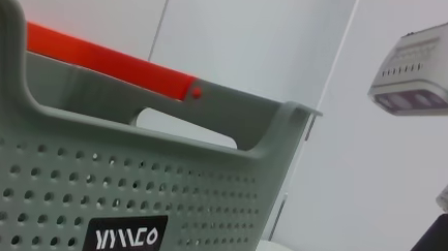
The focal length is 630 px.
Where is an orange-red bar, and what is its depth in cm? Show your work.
Location: (48, 42)
Edge pixels: (104, 73), (111, 50)
Size in pixels = sqrt((111 - 104)^2 + (73 - 50)^2) = 24 px
Real size ≈ 2.2 cm
Distance from the camera = focal length * real size / size in pixels = 630 * 2.2 / 24 = 57.8 cm
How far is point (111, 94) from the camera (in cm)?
55.9
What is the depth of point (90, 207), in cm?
28.9
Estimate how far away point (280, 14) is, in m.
0.781
